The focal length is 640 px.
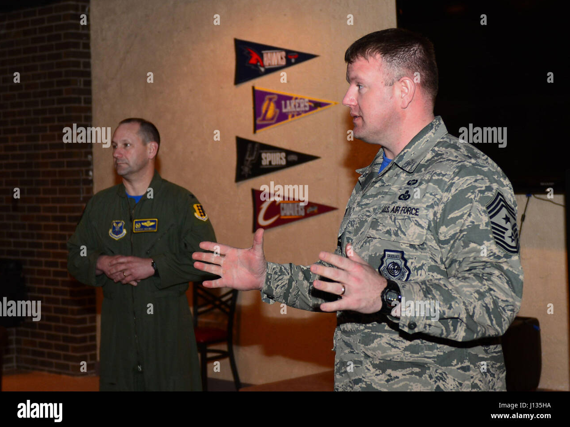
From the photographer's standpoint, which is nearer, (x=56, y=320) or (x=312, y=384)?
(x=312, y=384)

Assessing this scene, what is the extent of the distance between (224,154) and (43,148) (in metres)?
1.89

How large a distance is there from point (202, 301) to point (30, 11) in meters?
3.15

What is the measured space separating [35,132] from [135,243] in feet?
9.97

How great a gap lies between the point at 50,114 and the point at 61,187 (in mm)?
682

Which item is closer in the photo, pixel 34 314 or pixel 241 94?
pixel 241 94

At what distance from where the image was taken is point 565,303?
3.59 meters

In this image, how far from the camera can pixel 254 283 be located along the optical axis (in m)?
2.00

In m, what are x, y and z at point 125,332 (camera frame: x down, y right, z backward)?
(0.62, -0.84, -3.34)

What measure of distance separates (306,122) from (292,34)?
0.66 m

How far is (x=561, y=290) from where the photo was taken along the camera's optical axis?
3605mm

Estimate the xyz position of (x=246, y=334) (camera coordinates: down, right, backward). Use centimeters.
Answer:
(96, -30, -501)

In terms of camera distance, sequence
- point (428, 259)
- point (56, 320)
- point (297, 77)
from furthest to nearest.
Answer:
point (56, 320)
point (297, 77)
point (428, 259)

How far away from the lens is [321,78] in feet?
15.0

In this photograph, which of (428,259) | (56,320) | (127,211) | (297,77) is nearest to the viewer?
(428,259)

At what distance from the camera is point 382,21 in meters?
4.24

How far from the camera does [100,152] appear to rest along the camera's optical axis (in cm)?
580

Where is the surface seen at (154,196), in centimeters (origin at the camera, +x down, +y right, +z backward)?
(-9, -72, -350)

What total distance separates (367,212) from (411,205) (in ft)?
0.63

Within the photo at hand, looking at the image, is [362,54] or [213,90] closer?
[362,54]

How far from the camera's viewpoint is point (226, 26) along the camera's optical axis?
505cm

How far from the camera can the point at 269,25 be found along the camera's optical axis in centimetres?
481

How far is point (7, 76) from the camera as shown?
238 inches
